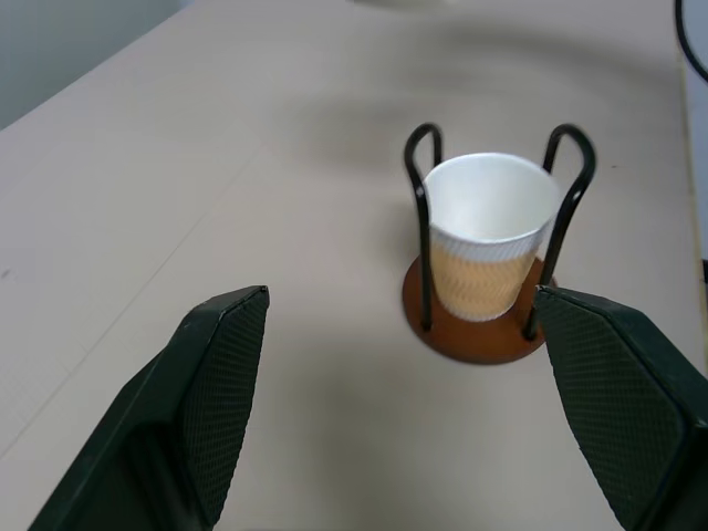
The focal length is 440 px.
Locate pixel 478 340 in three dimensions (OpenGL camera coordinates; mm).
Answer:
(78, -46, -273)

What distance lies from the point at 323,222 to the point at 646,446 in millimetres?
322

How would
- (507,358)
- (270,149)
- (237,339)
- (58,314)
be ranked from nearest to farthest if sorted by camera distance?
(237,339)
(507,358)
(58,314)
(270,149)

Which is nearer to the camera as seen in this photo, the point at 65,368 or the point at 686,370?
the point at 686,370

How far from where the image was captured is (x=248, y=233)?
14.80 inches

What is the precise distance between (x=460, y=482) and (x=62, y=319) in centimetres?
31.9

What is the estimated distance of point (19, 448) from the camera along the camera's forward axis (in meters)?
0.28

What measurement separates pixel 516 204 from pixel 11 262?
43.2 centimetres

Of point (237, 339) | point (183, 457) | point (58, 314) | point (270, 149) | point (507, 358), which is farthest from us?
point (270, 149)

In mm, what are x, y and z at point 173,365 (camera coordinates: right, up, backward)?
(-27, -15, -65)

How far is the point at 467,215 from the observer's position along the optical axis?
27.0 centimetres

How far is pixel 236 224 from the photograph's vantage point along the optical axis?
0.39 m

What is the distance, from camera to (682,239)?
0.31m

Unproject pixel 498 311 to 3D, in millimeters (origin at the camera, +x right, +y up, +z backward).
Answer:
(91, -28, -274)

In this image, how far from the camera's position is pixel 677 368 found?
0.06m

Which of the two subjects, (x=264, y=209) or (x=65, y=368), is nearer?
(x=65, y=368)

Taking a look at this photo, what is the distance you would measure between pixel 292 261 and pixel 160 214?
0.15m

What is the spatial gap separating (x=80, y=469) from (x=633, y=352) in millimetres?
81

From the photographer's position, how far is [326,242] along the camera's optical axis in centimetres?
35.7

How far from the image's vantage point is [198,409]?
0.210 feet

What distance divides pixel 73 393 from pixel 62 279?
0.390ft

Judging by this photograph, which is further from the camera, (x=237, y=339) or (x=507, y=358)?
(x=507, y=358)

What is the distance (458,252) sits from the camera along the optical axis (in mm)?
231
